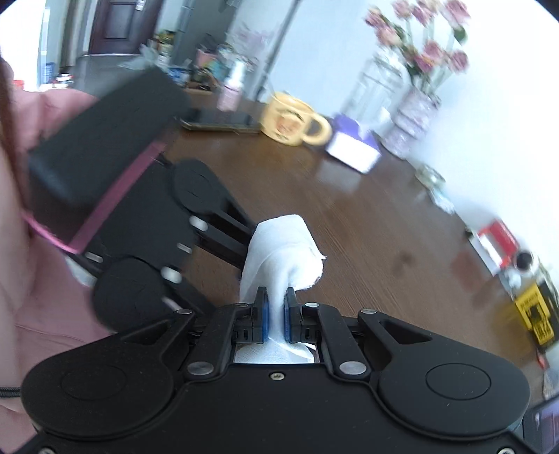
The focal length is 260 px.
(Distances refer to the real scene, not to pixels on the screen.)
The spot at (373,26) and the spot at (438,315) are 83.9 cm apart.
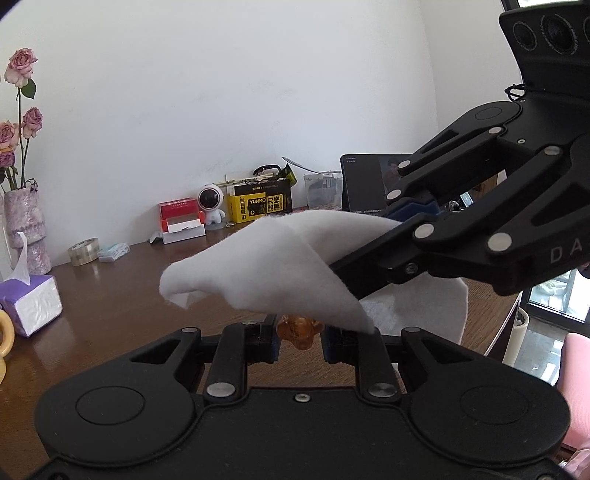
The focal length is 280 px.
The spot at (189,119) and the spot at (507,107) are 81.3 cm apart.
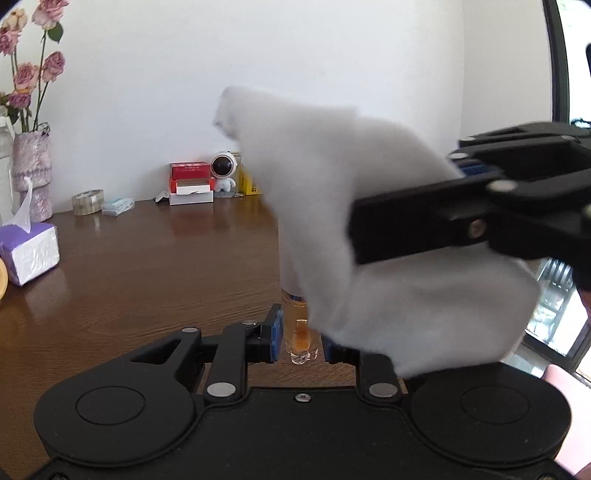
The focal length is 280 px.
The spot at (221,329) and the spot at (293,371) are 8.7 cm apart.
